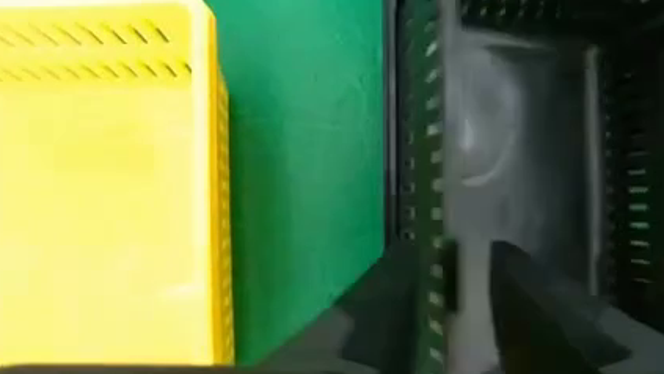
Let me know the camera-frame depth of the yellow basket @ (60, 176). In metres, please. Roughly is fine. About 0.19 meters
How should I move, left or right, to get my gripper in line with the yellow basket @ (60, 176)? Left
